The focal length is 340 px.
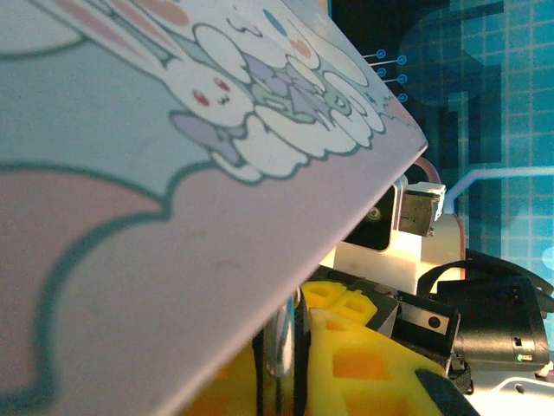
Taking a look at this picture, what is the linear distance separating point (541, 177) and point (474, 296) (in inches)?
19.28

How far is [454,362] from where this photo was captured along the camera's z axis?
232 mm

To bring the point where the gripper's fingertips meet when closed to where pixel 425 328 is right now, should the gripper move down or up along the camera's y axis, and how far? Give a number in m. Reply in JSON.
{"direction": "down", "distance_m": 0.030}

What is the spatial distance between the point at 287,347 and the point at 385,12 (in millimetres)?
746

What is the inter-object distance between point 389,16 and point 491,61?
206 millimetres

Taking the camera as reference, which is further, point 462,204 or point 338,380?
point 462,204

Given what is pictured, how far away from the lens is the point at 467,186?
623 mm

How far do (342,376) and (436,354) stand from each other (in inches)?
5.44

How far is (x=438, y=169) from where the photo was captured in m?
0.638

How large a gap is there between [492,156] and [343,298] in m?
0.584

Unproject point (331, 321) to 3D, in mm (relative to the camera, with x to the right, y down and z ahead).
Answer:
(13, 28, 82)

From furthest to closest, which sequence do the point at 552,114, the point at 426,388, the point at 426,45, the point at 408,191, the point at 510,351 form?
the point at 426,45
the point at 552,114
the point at 510,351
the point at 408,191
the point at 426,388

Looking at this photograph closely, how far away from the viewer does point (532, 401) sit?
0.248 metres

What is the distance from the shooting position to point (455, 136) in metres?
0.624

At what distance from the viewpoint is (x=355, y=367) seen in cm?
6.7

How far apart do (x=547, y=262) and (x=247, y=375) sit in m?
0.711

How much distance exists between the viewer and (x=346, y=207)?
7.9cm

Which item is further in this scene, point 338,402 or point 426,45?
point 426,45

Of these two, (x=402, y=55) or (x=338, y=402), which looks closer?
(x=338, y=402)

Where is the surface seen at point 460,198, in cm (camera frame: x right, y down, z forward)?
(34.4, -1.8, 62.9)

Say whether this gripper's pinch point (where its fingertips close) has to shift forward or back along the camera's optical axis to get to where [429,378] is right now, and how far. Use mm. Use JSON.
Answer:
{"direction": "back", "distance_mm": 34}

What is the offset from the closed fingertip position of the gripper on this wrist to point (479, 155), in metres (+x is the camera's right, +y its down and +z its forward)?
(0.370, -0.129, 0.518)

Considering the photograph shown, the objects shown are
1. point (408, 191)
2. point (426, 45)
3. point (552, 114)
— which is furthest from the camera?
point (426, 45)

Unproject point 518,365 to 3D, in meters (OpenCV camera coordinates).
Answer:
(0.152, 0.099, 0.210)

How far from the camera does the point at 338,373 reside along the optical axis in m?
0.065

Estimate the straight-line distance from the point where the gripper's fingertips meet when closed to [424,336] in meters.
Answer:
0.121

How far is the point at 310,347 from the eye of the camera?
0.071 metres
